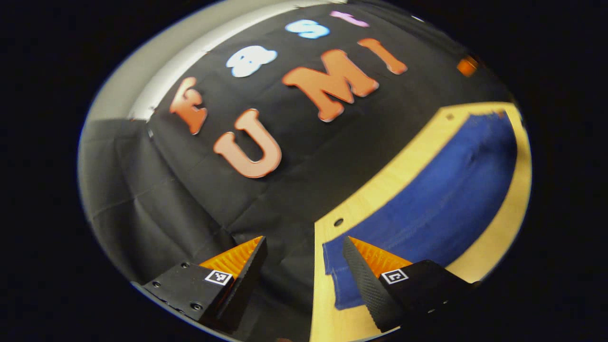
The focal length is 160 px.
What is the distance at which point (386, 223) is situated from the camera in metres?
0.424

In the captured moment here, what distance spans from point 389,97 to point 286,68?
0.557 m

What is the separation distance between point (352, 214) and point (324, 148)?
0.386 m

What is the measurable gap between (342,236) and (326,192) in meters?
0.308

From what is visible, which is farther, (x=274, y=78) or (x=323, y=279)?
(x=274, y=78)

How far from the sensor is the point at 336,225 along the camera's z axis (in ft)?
2.170

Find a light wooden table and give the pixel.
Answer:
(380, 185)

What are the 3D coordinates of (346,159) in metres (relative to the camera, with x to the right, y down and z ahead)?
(0.221, -0.080, 0.759)

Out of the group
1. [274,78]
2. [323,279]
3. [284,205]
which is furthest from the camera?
[284,205]

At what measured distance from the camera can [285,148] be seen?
729 millimetres

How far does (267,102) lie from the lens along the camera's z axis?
631 millimetres

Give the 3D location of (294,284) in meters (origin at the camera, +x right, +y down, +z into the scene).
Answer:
(-0.049, 0.695, 0.626)

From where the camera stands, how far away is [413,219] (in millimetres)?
338

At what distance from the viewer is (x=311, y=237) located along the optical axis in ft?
2.758

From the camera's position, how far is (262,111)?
0.651m

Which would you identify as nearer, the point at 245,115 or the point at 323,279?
the point at 323,279

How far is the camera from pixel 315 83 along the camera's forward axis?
597 mm

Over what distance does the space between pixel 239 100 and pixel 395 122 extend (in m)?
0.849
